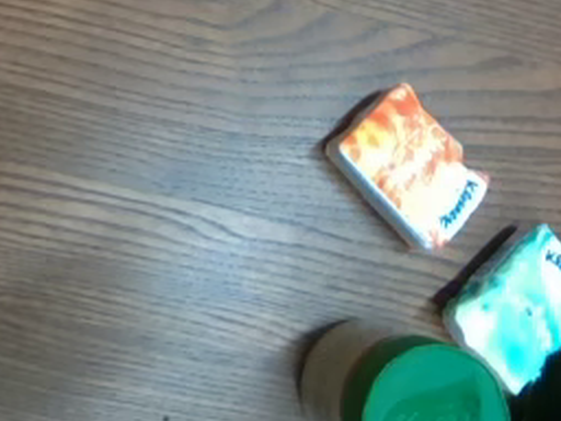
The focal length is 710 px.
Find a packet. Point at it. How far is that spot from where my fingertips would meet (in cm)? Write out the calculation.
Where the fingertips would meet: pixel (182, 381), depth: about 9.5 cm
Packet: pixel (397, 156), depth: about 36.5 cm
Ahead = object depth - fingertip depth = 36.5 - 9.5 = 27.0 cm
Right of the fingertips: about 10.8 cm
Down from the fingertips: about -2.0 cm
Distance = sqrt(ahead^2 + right^2 + down^2) = sqrt(27.0^2 + 10.8^2 + (-2.0)^2) = 29.1 cm
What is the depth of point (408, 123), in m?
0.369
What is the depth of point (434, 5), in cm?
41.3
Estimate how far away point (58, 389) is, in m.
0.354
